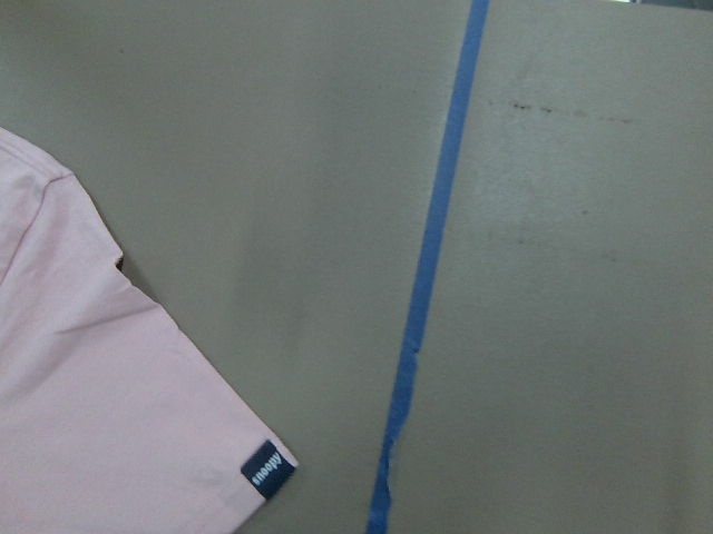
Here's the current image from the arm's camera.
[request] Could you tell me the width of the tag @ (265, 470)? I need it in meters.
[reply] 0.020 meters
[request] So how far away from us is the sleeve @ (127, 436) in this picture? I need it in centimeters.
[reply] 26.0 centimeters
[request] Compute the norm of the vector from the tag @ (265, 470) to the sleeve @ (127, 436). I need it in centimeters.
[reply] 7.3 centimeters
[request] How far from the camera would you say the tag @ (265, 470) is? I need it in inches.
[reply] 9.9 inches
